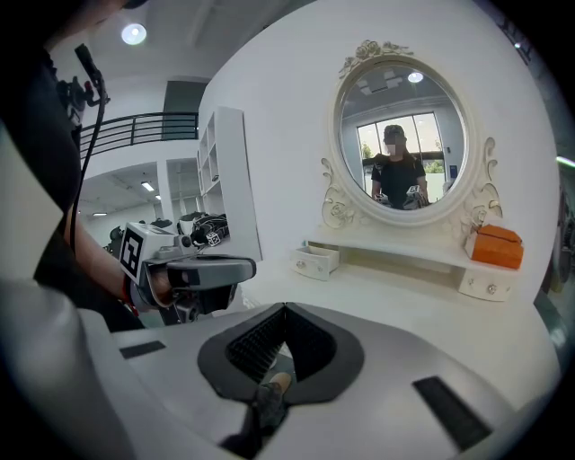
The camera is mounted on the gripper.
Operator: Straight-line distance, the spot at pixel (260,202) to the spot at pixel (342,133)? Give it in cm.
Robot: ~75.3 cm
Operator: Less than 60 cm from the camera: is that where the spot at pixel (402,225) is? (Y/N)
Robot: Y
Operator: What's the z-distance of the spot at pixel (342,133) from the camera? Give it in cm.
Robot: 45.2 cm from the camera.
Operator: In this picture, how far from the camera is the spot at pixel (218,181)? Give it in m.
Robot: Around 0.990 m.
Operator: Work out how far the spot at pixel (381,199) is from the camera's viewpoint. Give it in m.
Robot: Somewhere near 0.423 m.
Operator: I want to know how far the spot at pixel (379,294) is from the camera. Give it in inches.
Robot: It's about 11.6 in away.
